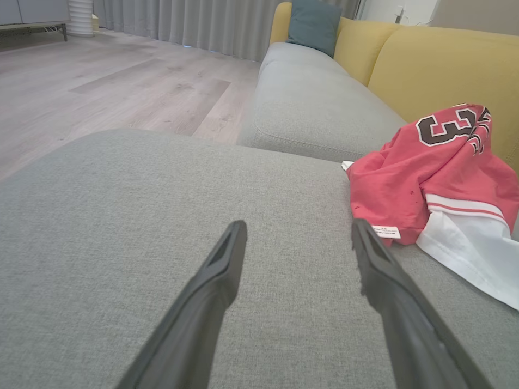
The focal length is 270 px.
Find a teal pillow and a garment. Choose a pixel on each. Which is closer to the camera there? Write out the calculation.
Teal pillow: at (315, 16), depth ≈ 236.6 cm
Garment: at (436, 189), depth ≈ 29.0 cm
Depths: 29.0 < 236.6
Closer: garment
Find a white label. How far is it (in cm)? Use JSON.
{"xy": [390, 234], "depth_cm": 24.5}
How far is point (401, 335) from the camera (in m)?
0.065
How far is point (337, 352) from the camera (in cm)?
18.6
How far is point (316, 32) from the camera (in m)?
2.391
